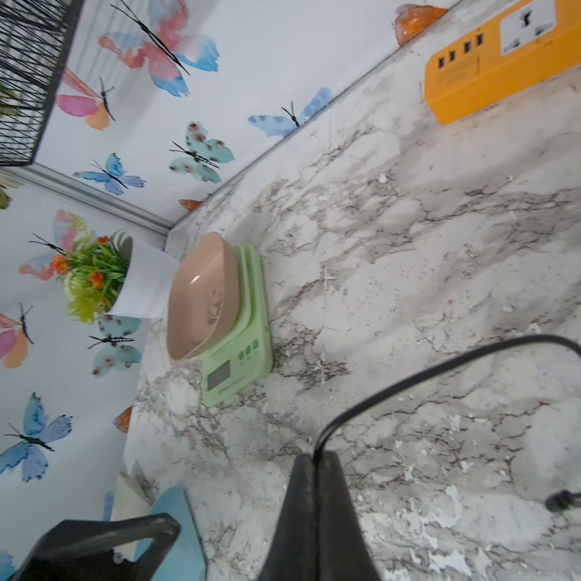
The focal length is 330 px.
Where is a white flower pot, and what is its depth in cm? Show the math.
Location: (142, 301)
Edge pixels: (137, 317), (152, 246)
Span in the image = √((152 - 137)² + (317 - 246)²) = 73 px
Physical span ≈ 11.3 cm
Depth = focal length × physical span / span in the image = 330 × 11.3 / 73 = 51.1 cm
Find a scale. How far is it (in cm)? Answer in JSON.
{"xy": [238, 358], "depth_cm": 39.8}
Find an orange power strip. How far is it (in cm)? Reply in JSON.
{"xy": [542, 37], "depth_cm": 22.5}
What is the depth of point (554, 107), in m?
0.238
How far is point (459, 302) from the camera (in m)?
0.249
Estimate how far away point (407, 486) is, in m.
0.240
